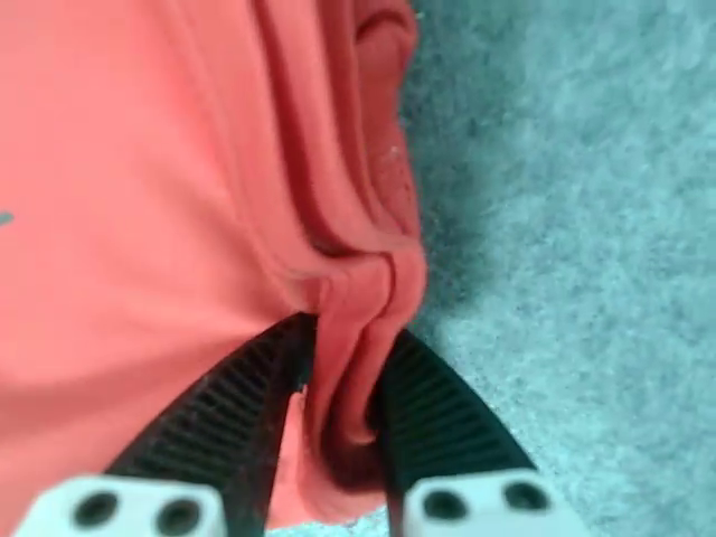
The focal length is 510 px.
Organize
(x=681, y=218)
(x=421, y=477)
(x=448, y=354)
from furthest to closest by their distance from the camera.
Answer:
1. (x=448, y=354)
2. (x=681, y=218)
3. (x=421, y=477)

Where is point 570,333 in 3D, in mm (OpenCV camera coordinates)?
(52, 17, 122)

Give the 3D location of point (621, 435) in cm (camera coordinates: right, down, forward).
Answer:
(7.2, 4.6, 13.5)

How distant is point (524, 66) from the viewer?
0.312 feet

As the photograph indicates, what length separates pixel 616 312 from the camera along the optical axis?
0.388 ft

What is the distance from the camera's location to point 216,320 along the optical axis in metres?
0.121

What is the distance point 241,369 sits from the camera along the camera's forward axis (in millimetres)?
105

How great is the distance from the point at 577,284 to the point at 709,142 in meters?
0.038

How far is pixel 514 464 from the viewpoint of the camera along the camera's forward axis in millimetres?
83

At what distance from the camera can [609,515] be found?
150mm

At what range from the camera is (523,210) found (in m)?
0.108

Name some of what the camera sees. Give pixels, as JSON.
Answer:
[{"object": "red shirt", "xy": [169, 201]}]

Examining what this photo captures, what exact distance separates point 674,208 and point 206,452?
103mm

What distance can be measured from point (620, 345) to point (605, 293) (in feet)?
0.052

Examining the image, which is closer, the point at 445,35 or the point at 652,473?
the point at 445,35

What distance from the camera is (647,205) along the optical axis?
0.106 m
